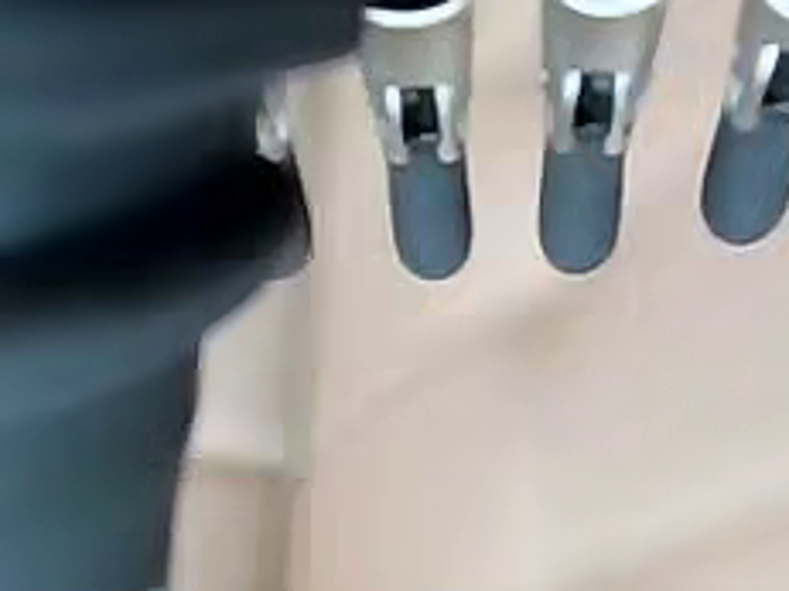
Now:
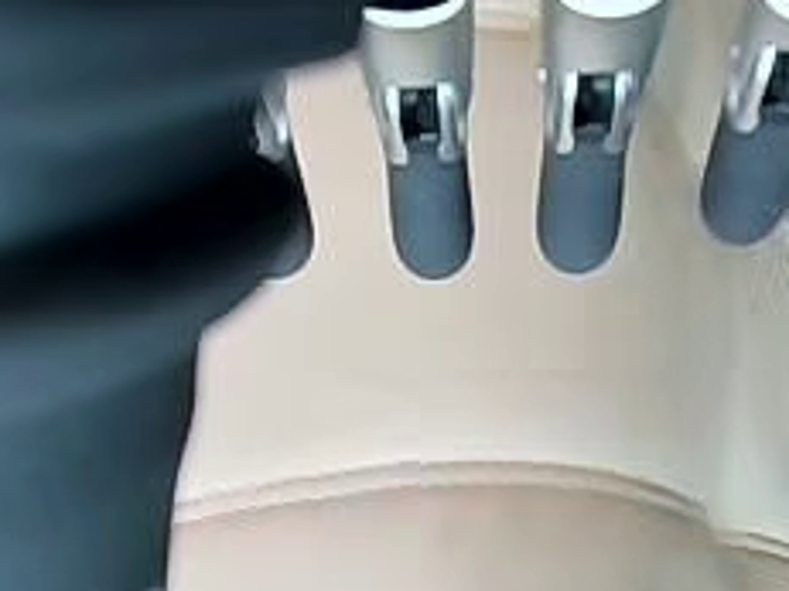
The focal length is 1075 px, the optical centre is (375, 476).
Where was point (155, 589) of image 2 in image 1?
on the gripper
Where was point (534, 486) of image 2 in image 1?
out of view
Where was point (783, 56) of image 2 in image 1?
on the gripper
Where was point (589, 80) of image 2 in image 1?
on the gripper
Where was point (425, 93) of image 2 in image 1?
on the gripper
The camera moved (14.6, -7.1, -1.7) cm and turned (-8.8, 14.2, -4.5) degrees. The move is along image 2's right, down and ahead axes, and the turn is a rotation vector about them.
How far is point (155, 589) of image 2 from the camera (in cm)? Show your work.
Match in image 1: it moves with the camera, so can't triangulate
Estimated depth ≈ 7.0 cm
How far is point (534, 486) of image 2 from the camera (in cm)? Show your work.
Match in image 1: out of view, so can't triangulate
Estimated depth ≈ 36.6 cm
